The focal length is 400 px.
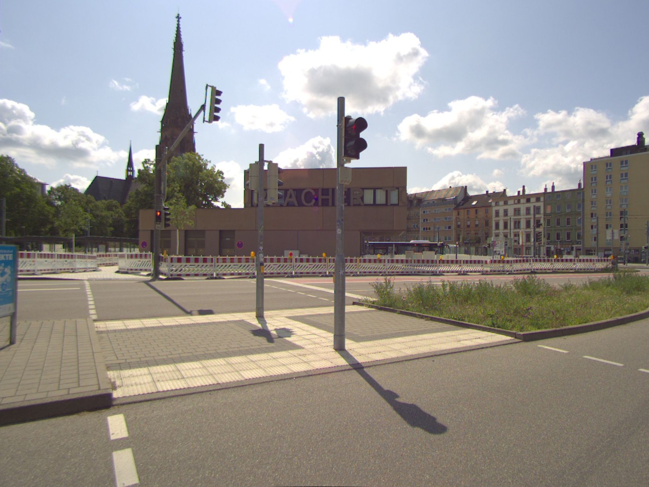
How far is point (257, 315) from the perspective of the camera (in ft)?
26.9

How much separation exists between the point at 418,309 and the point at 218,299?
5311 millimetres

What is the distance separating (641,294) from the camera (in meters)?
12.2

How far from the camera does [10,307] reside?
5.21 metres

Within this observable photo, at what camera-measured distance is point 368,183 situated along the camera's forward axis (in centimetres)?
3086

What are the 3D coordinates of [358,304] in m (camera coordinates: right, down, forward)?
(0.86, 1.48, 10.08)

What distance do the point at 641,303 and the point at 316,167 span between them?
23844 millimetres

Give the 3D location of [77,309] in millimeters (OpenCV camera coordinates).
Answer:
(-5329, 1371, 8585)

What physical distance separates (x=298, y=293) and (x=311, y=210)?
19.5 metres

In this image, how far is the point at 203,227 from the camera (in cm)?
3258

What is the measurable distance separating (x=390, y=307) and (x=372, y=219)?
71.5 ft

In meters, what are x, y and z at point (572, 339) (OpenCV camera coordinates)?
(4.12, 1.52, 6.64)

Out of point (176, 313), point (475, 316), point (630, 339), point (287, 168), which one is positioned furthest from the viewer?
point (287, 168)

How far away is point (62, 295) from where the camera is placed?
1068 centimetres

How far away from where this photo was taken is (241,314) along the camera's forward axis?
8.31 meters

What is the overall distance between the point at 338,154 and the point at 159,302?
6.70m

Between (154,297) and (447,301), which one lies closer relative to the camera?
(447,301)

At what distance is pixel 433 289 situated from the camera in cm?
1011

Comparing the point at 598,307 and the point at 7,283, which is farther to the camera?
the point at 598,307

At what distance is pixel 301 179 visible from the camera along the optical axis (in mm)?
31526

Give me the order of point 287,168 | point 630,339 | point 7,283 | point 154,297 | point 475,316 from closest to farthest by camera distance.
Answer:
point 7,283 < point 630,339 < point 475,316 < point 154,297 < point 287,168

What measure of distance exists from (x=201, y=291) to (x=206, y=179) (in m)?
69.7

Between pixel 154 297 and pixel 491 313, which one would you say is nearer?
pixel 491 313
